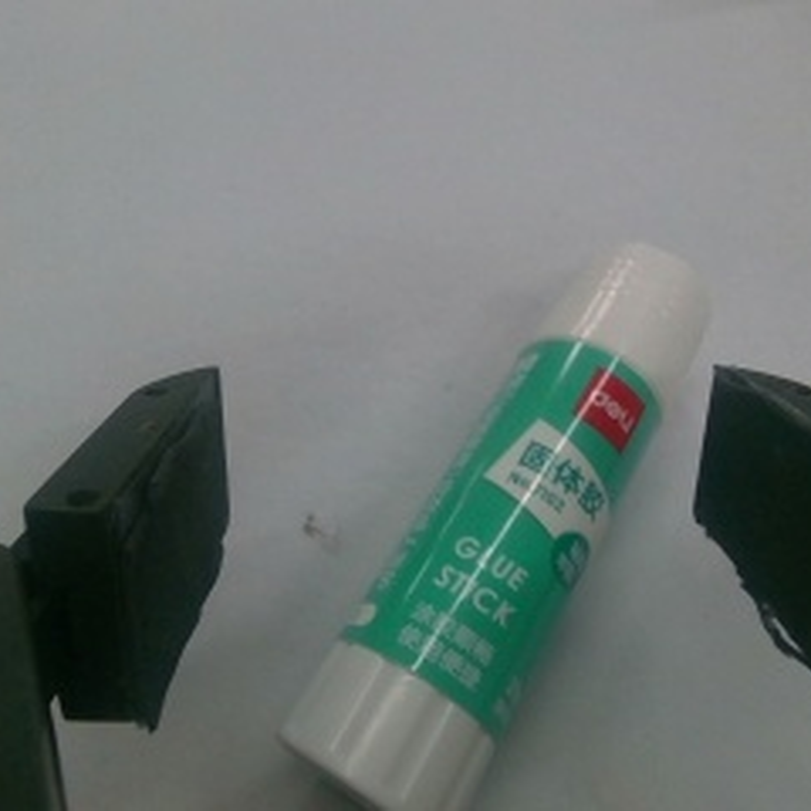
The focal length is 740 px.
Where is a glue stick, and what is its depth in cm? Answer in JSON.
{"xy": [400, 718], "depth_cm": 9.0}
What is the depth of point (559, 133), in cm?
17.8
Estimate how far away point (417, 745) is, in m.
0.090
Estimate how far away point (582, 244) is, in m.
0.159
